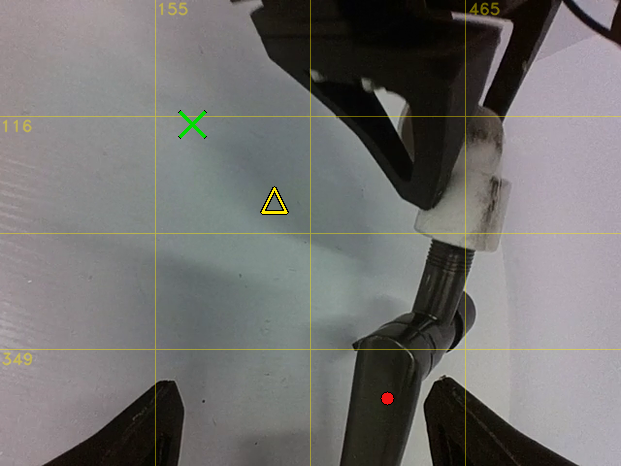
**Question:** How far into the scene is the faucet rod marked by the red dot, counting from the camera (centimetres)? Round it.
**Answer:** 11

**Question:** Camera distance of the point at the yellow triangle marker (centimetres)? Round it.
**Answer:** 20

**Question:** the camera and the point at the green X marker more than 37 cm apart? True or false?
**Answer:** False

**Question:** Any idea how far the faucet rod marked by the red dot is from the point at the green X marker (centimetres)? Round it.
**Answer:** 16

